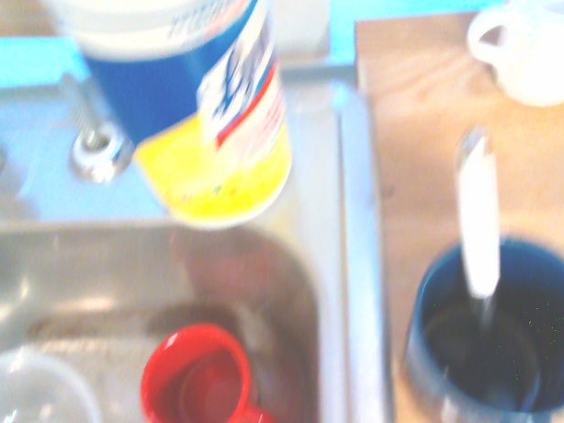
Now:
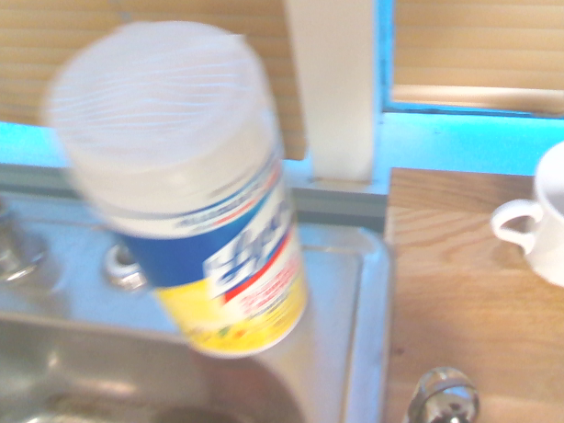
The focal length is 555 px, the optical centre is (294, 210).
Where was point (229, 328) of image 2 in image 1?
[223, 184]
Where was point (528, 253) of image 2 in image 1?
[501, 74]
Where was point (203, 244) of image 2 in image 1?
[195, 64]
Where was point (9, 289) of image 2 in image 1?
out of view
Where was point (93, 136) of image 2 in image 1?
out of view
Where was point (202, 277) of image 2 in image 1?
[196, 109]
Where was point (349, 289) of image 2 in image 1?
[332, 143]
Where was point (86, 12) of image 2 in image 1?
out of view
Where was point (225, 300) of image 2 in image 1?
[220, 142]
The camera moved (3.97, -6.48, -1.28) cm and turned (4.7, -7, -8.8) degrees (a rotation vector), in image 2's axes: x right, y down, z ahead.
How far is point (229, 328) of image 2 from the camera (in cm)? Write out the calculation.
In image 1: (223, 184)
Lens distortion: small
Without the rotation = (223, 184) rotated by (-4.7, 7, 8.8) degrees = (292, 224)
Parallax in y = 224 - 328 = -104 px
Pixels from centre = 224 - 210 = 14 px
Depth = (focal length * move down - pixels from centre * move ahead) / parallax = (555 * (-6.48) - 14 * (-1.28)) / (-104) = (-3596.4 - (-17.92)) / (-104) = -3578.48 / (-104) = 34.4 cm
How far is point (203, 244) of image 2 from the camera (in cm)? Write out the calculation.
In image 1: (195, 64)
Lens distortion: small
Without the rotation = (195, 64) rotated by (-4.7, 7, 8.8) degrees = (284, 105)
Parallax in y = 105 - 244 = -139 px
Pixels from centre = 105 - 210 = -105 px
Depth = (focal length * move down - pixels from centre * move ahead) / parallax = (555 * (-6.48) - (-105) * (-1.28)) / (-139) = (-3596.4 - 134.4) / (-139) = -3730.8 / (-139) = 26.8 cm
